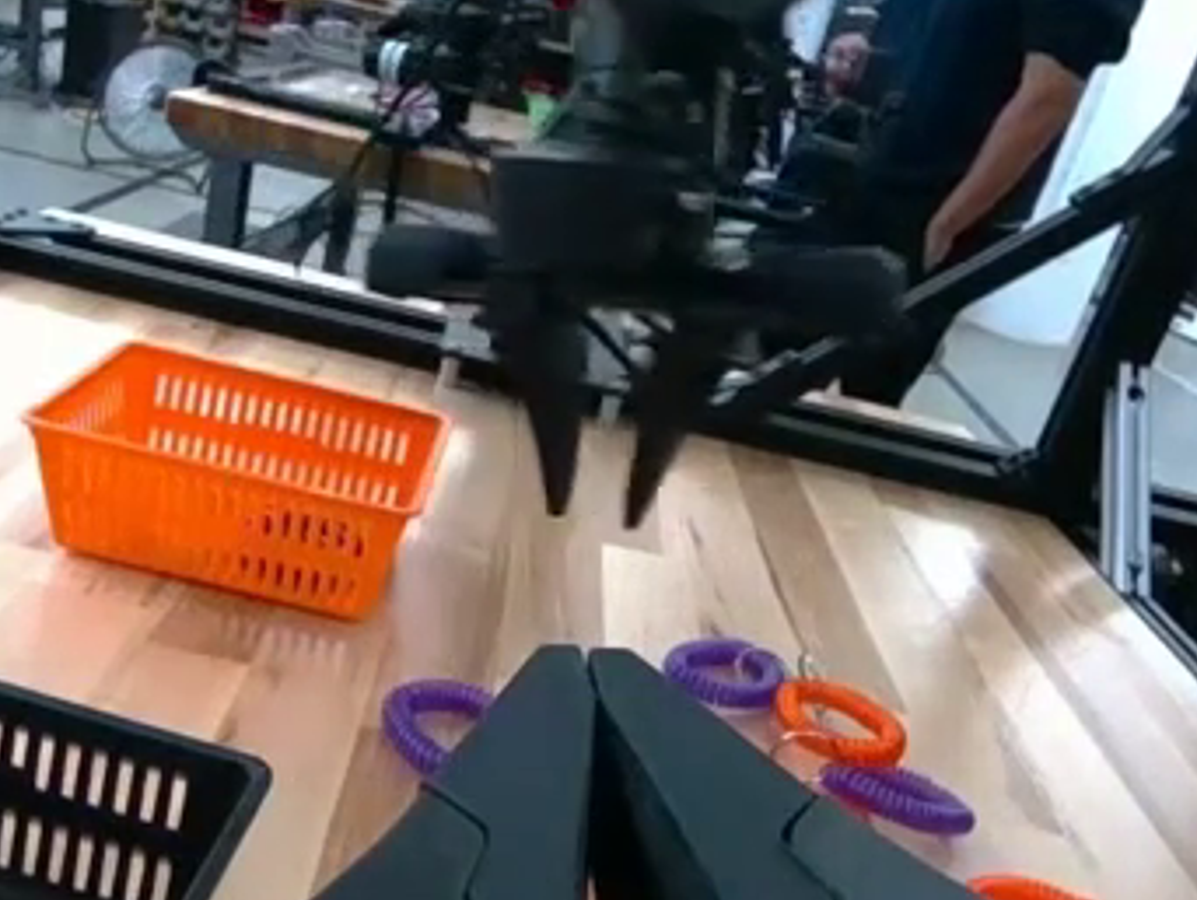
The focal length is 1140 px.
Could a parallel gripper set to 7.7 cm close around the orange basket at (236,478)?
no
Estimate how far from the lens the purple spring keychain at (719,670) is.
48.1 cm
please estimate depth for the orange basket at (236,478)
41.8 cm
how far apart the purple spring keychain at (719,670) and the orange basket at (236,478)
21.5 cm
